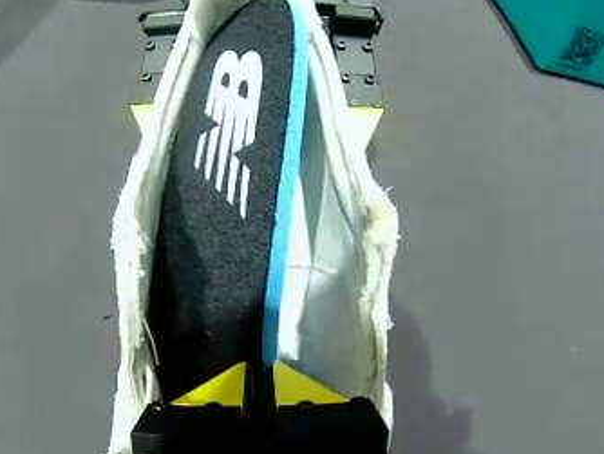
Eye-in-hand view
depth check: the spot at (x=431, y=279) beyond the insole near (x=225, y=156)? yes
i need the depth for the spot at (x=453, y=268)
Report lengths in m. Depth: 0.200 m.
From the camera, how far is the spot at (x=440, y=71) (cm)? 26.1 cm or so.
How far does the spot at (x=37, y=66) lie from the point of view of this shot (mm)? Around 256 mm.
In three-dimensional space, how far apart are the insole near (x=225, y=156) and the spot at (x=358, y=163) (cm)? Just about 4.1 cm.
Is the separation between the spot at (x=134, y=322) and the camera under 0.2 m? yes
